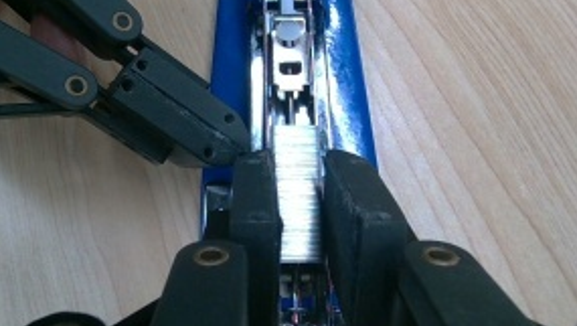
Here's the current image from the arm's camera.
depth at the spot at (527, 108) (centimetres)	16.1
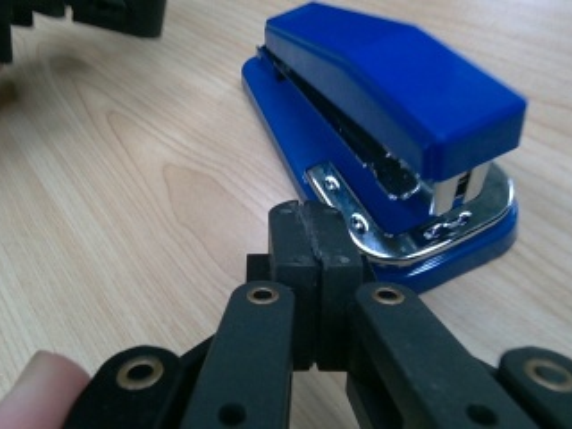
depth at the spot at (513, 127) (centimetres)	8.4
